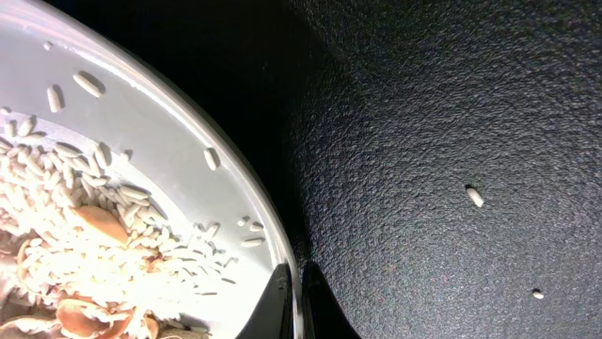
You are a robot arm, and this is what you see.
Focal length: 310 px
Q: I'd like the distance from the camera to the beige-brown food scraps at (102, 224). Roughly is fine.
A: 9 cm from the camera.
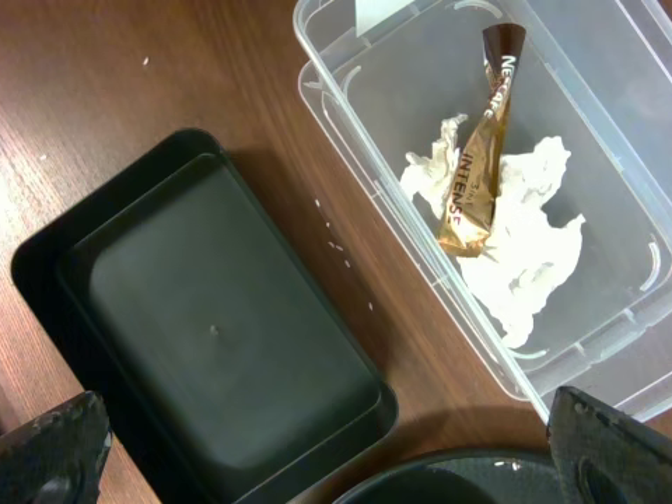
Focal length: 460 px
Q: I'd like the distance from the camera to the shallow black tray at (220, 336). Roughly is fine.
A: 37 cm from the camera.
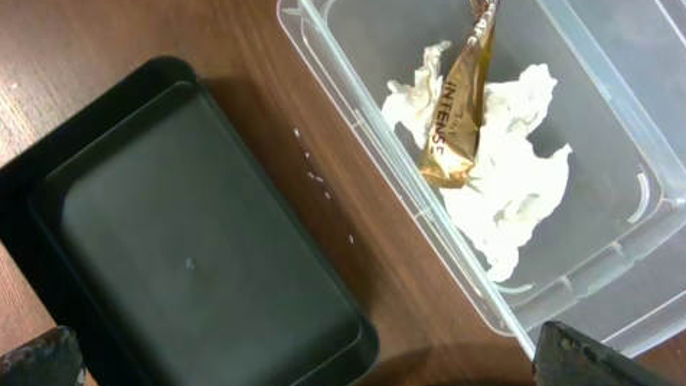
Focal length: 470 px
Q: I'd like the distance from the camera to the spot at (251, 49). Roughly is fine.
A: 37 cm from the camera.
